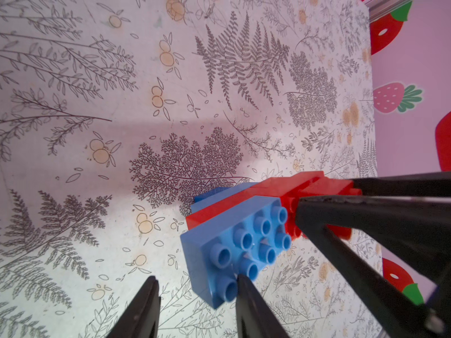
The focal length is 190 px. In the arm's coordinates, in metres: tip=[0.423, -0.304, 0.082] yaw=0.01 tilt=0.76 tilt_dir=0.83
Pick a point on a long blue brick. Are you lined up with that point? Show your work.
Long blue brick: pixel (239, 242)
Where the gripper would land if lowered vertically: (199, 282)
Error right in the image: about 0.010 m
Error up in the image: about 0.022 m
Image right, in the arm's axes = (cos(yaw), sin(yaw)) = (cos(0.01), sin(0.01)) = (1.000, 0.010)
Image up, in the arm's axes = (-sin(yaw), cos(yaw)) = (-0.010, 1.000)
Move = error right * image right + error up * image up = 0.010 * (1.000, 0.010) + 0.022 * (-0.010, 1.000) = (0.010, 0.022) m
Goal = tip + move = (0.423, -0.304) + (0.010, 0.022) = (0.433, -0.282) m
Distance to move = sqrt(0.010^2 + 0.022^2) = 0.024 m
Lined up (within 0.02 m)? 0.024 >= 0.02, so no
